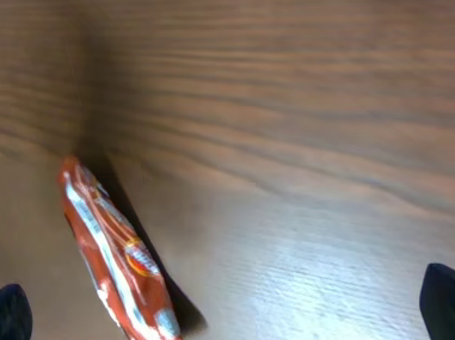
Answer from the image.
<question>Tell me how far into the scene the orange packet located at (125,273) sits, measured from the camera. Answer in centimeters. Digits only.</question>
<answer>28.7</answer>
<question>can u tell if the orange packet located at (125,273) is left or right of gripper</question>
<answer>left</answer>
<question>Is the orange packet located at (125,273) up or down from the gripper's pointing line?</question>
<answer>down</answer>
